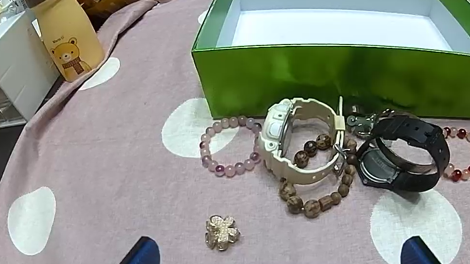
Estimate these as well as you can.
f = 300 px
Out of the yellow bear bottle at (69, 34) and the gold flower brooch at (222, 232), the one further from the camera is the yellow bear bottle.
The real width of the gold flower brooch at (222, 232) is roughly 0.02 meters.
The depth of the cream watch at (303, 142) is 0.24 meters.
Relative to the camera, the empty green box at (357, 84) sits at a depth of 0.22 meters.
